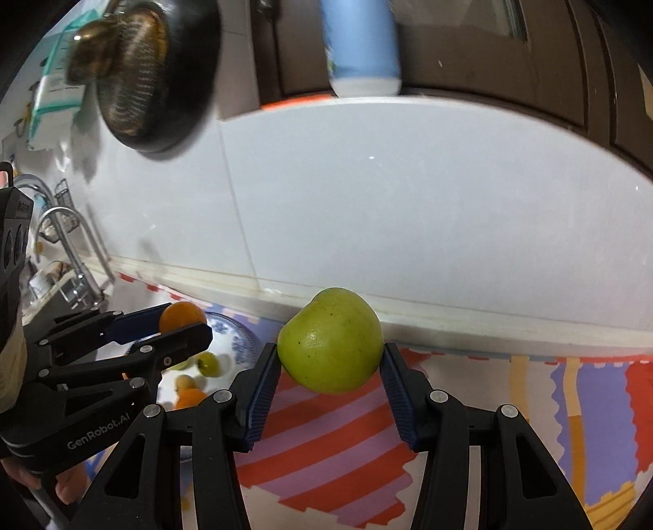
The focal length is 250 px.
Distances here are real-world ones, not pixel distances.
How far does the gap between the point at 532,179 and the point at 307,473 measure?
0.986ft

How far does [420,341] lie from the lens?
9.88 inches

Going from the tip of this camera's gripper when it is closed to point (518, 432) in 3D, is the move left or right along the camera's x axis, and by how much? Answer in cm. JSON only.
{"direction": "right", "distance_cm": 5.6}

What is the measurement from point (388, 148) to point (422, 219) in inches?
2.50

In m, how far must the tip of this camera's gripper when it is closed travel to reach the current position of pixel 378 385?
0.137

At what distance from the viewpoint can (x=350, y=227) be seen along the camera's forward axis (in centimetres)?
21.8

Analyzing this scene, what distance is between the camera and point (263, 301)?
300 mm

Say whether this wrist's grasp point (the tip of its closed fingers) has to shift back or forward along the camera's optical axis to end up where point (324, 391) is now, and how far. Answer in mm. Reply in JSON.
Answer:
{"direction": "back", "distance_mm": 30}

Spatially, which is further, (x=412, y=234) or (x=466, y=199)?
(x=412, y=234)

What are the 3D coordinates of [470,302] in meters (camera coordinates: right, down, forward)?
(0.139, 0.021, 0.221)

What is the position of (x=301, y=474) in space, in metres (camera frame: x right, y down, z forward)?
(-0.024, 0.167, 0.169)

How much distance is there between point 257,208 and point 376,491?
28.2 cm

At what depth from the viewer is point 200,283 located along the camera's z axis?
33.5cm

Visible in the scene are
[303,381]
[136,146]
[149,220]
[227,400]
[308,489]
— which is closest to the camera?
[227,400]

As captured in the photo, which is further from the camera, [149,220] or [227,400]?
[149,220]

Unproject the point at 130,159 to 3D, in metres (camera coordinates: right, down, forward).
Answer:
(-0.284, -0.174, 0.243)

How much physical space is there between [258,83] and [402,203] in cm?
21.1

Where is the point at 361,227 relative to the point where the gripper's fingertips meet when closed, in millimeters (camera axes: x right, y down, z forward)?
(26, -82, 85)

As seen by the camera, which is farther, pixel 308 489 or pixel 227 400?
pixel 308 489

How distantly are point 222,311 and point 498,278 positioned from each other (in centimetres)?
33.7

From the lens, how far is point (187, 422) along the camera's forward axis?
6.3cm

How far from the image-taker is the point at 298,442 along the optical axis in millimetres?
194

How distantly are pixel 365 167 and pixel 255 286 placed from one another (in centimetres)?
19.9

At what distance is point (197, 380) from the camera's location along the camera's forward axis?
0.811 feet

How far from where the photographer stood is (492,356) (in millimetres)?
225

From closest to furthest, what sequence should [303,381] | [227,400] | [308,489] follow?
[227,400]
[303,381]
[308,489]

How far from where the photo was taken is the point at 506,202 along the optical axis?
154 mm
